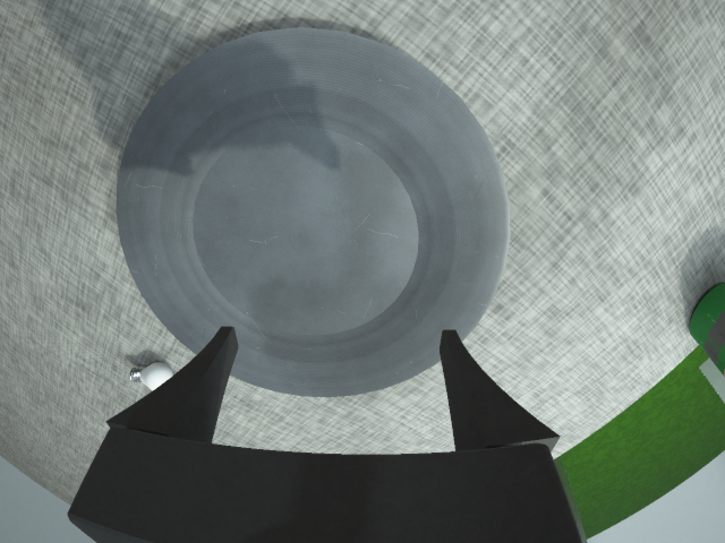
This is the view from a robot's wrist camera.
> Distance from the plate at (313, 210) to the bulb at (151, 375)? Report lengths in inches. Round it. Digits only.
8
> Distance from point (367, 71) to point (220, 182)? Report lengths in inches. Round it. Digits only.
4
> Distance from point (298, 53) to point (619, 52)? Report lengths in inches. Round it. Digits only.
8
